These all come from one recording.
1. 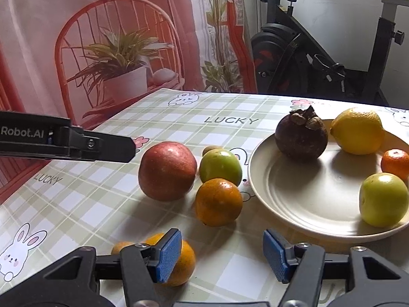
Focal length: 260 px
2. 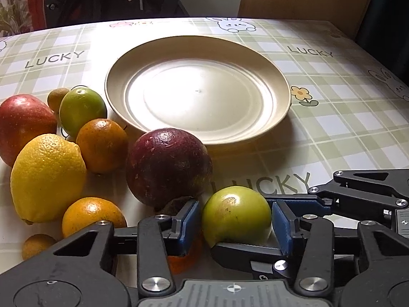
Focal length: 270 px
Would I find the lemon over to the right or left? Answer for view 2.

left

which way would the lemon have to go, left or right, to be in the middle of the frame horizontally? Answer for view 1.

left

